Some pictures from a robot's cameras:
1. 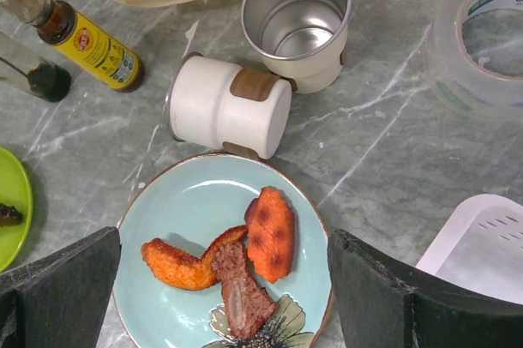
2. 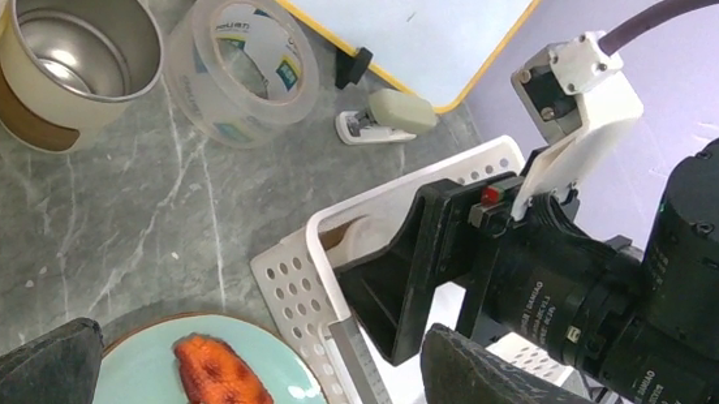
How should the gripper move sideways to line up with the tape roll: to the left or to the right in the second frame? left
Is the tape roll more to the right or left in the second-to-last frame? right
